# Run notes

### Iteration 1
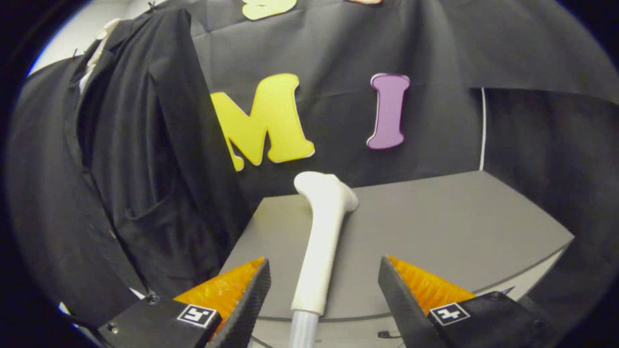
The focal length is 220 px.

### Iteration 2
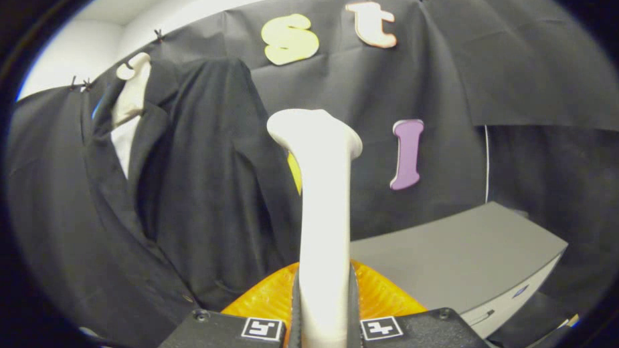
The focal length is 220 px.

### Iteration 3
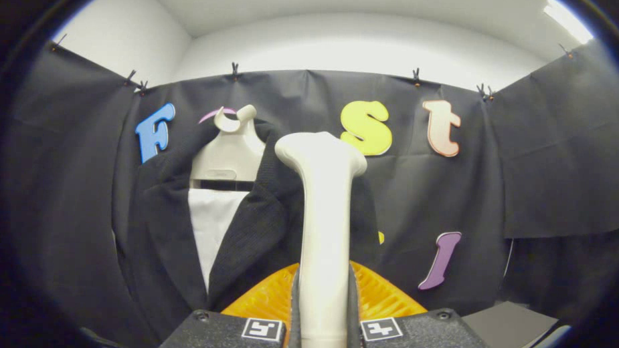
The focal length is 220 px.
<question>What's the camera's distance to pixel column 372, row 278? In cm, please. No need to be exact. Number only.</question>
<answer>10</answer>
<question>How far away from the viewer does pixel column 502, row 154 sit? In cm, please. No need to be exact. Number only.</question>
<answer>64</answer>
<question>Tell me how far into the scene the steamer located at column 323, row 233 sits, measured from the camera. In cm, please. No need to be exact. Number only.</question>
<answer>12</answer>
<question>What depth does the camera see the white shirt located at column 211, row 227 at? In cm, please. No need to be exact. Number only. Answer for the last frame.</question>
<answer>24</answer>
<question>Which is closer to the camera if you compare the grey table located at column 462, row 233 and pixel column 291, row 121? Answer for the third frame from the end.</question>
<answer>grey table located at column 462, row 233</answer>
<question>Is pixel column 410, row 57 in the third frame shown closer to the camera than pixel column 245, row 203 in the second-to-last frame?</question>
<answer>No</answer>
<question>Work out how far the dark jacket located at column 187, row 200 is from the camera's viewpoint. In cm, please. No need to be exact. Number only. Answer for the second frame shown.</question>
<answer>24</answer>
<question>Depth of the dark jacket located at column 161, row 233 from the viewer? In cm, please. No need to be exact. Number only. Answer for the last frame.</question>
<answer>22</answer>
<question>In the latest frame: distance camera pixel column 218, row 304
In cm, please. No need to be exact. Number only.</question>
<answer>19</answer>
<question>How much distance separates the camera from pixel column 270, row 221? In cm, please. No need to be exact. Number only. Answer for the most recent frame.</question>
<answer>22</answer>
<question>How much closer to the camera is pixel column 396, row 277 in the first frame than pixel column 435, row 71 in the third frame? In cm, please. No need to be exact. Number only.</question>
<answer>69</answer>
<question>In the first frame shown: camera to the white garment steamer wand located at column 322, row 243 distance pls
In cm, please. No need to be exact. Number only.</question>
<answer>21</answer>
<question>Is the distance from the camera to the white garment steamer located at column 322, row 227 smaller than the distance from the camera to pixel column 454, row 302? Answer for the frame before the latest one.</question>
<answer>Yes</answer>
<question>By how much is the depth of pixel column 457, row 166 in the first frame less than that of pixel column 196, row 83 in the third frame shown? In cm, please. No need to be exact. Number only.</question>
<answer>12</answer>
